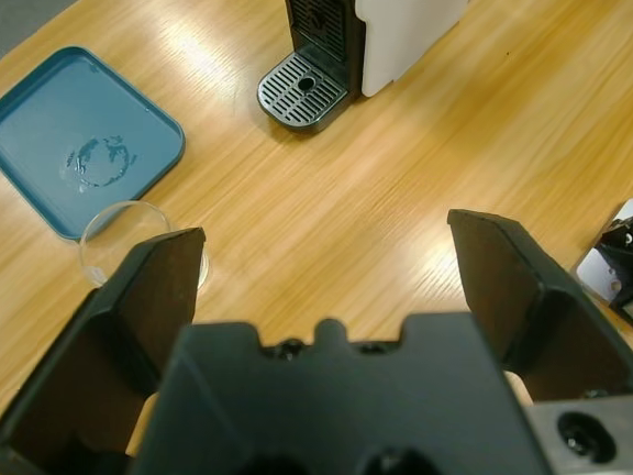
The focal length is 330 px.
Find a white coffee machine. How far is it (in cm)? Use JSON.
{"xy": [390, 17], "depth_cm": 28.8}
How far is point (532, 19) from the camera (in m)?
0.397
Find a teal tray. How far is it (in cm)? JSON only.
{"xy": [78, 136], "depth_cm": 37.5}
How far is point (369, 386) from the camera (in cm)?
4.8
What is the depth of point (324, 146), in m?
0.361
